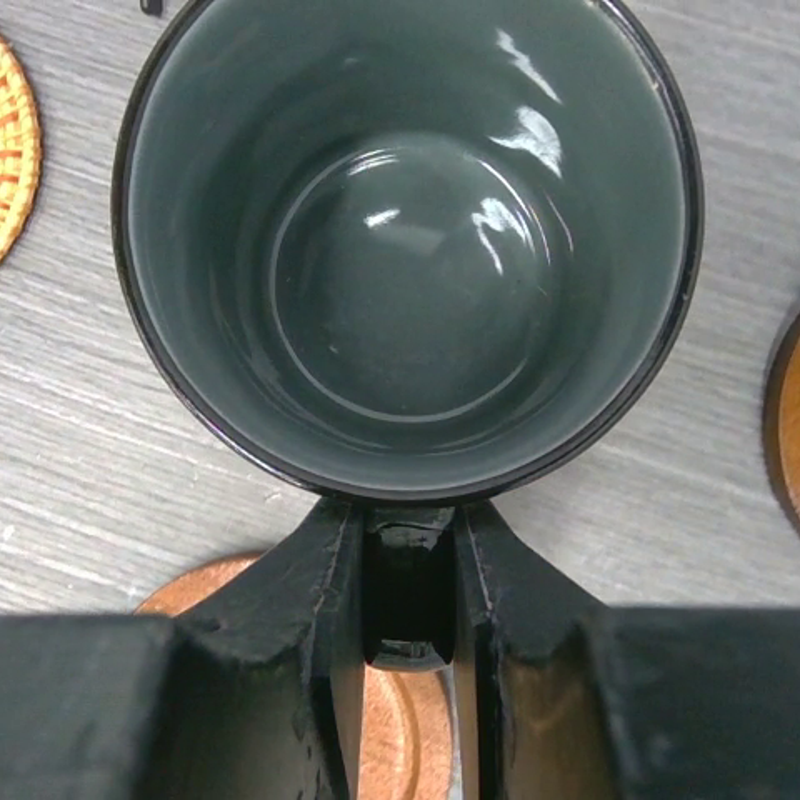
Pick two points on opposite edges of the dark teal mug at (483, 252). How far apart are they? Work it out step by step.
Physical size ≈ 8.6 cm
Edge pixels: (115, 252), (699, 252)
Size in the image = 699 − 115 = 584 px
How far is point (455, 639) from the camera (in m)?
0.111
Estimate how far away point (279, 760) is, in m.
0.057
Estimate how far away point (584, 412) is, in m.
0.109
